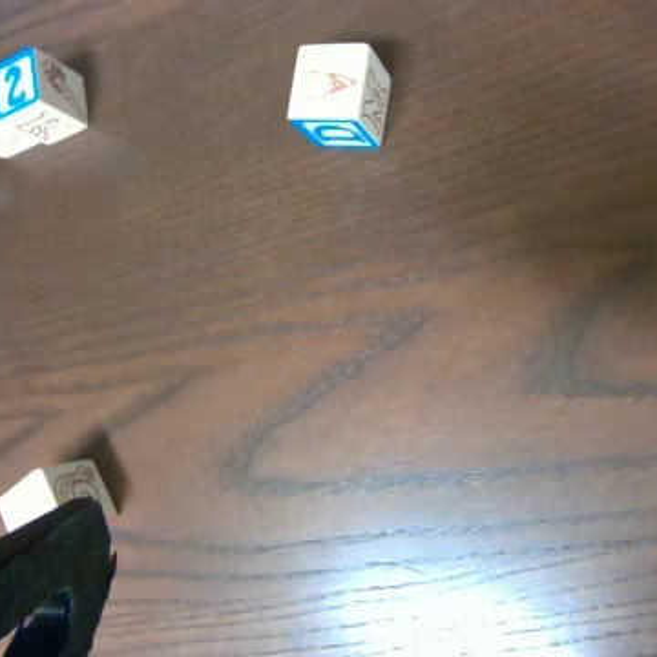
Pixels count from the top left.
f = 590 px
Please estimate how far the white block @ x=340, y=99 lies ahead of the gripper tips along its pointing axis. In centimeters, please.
16.6 centimeters in the pointing direction.

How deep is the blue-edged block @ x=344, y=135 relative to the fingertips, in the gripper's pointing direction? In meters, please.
About 0.176 meters, forward only.

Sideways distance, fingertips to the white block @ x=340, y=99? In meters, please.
Just about 0.019 meters to the left.

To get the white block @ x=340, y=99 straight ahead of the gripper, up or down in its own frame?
In gripper coordinates, pointing straight at the white block @ x=340, y=99 requires the gripper to move up.

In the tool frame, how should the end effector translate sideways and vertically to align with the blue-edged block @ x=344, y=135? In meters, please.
Shift 0.019 meters to the left and 0.042 meters up.

